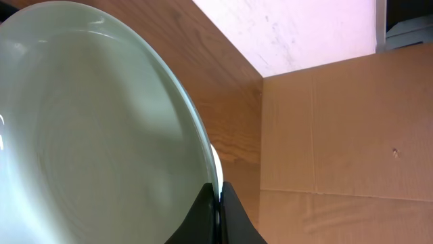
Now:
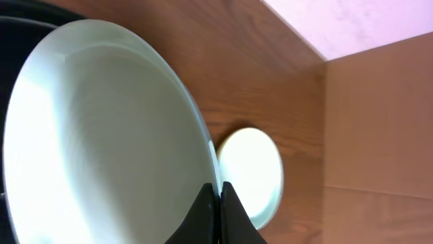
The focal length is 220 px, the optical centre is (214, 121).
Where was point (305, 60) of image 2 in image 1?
[245, 76]
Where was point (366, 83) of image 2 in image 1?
[293, 99]
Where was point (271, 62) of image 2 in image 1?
[215, 75]
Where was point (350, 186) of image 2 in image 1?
[281, 188]
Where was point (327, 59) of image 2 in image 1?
[263, 76]
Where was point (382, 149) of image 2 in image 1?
[305, 155]
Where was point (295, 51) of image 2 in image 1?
[237, 67]
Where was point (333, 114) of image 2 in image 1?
[267, 124]
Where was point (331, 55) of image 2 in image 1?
[266, 73]
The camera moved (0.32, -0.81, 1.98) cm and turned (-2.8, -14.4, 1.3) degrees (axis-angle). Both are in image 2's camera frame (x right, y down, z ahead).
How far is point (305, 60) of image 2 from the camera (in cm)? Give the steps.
In image 1: (245, 76)
Lens distortion: small
Corrected for the turn = (245, 76) rotated by (2.8, 14.4, -1.3) degrees = (304, 60)
Shift in x = 304 − 305 = -1 px, too small to triangulate
Depth by eye ≈ 67.4 cm
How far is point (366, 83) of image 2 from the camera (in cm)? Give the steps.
In image 1: (293, 99)
Lens distortion: small
Corrected for the turn = (293, 99) rotated by (2.8, 14.4, -1.3) degrees = (363, 81)
Shift in x = 363 − 366 = -3 px, too small to triangulate
Depth by eye ≈ 60.8 cm
